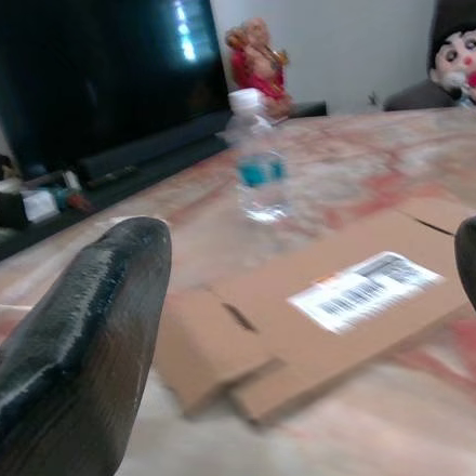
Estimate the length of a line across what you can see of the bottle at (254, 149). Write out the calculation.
Physical size ≈ 13.7 cm
Endpoints: (241, 90), (271, 221)
Size in the image = √((271 − 241)² + (221 − 90)²) = 134 px
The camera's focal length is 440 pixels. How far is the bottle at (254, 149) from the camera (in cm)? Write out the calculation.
Depth = focal length × physical size ÷ size in the image = 440 × 13.7 ÷ 134 = 45.0 cm
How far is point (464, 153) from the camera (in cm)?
55.2
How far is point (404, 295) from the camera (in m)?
0.29
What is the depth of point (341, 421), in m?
0.22
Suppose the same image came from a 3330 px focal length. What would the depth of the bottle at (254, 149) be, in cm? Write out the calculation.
Depth = focal length × physical size ÷ size in the image = 3330 × 13.7 ÷ 134 = 340.5 cm
